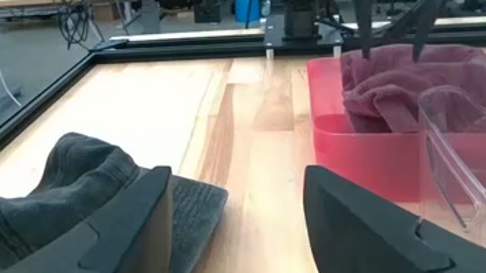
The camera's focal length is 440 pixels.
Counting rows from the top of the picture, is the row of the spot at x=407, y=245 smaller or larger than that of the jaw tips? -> Larger
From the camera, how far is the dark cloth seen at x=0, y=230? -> About 11.4 inches
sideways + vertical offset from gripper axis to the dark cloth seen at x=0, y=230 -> 5.6 inches to the left and 4.6 inches down
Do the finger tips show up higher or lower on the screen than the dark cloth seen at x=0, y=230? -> Higher
